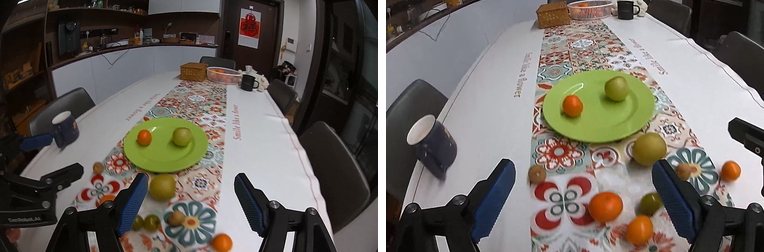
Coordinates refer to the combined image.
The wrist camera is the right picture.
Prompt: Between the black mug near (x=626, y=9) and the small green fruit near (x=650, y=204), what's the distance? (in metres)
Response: Approximately 0.912 metres.

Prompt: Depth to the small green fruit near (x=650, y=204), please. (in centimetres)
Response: Depth: 20.4 centimetres.

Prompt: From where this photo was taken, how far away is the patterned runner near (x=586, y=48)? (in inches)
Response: Estimated at 24.6 inches.

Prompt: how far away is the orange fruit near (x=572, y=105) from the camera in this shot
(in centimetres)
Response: Depth: 34.2 centimetres.

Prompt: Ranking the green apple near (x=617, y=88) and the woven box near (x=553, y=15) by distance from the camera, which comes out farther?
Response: My answer is the woven box.

